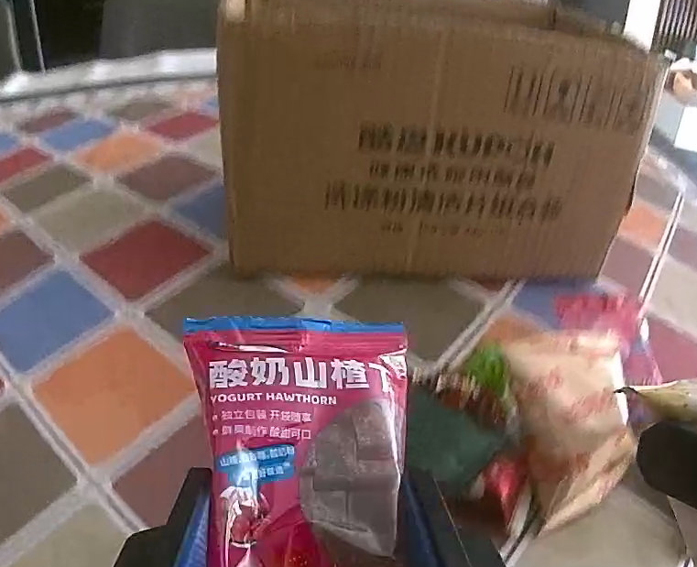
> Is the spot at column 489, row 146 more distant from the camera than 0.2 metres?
Yes.
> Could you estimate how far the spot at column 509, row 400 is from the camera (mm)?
247 millimetres.
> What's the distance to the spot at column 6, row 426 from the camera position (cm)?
22.9 centimetres.
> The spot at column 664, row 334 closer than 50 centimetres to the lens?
Yes.
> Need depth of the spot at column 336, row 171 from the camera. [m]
0.280 metres.
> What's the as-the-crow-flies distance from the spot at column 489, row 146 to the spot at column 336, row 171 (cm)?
7.9 centimetres.
